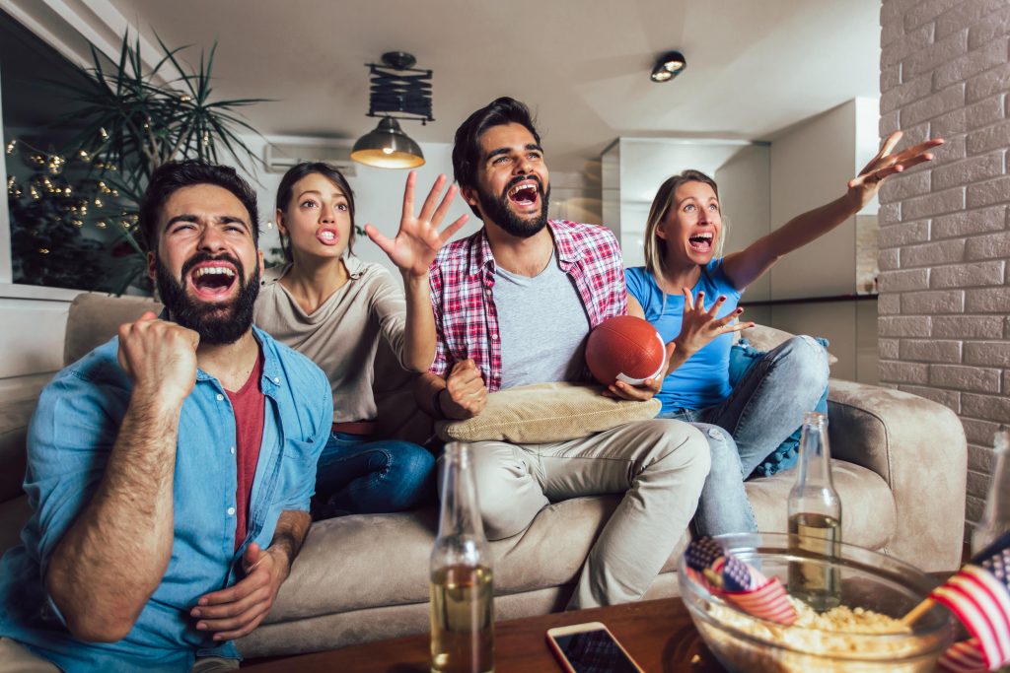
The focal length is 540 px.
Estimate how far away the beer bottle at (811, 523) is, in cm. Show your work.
Edge pixels: (815, 412), (814, 609)
Physical size ≈ 31.5 cm
Size in pixels = sqrt((815 - 814)^2 + (609 - 412)^2) = 197 px
Distance = focal length * physical size / size in pixels = 540 * 31.5 / 197 = 86.3 cm
